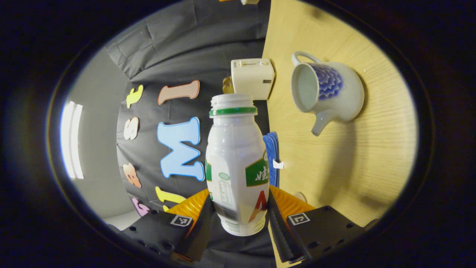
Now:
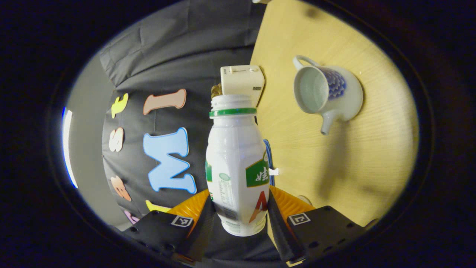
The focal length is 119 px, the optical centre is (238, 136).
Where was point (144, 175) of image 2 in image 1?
[156, 162]
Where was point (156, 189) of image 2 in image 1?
[166, 175]
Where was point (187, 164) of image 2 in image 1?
[198, 152]
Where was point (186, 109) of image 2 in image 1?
[199, 99]
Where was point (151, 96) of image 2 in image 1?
[165, 87]
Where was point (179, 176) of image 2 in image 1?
[189, 163]
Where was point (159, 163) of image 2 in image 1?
[171, 150]
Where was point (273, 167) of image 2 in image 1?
[279, 161]
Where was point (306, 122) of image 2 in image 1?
[309, 119]
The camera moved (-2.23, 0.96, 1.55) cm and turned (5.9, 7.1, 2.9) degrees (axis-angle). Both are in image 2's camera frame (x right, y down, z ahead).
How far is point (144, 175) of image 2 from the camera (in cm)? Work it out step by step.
Same point in image 1: (156, 162)
Lens distortion: too large to triangulate
Estimated depth ≈ 52.6 cm
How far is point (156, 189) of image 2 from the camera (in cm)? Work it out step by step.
Same point in image 1: (166, 175)
Lens distortion: too large to triangulate
Estimated depth ≈ 51.7 cm
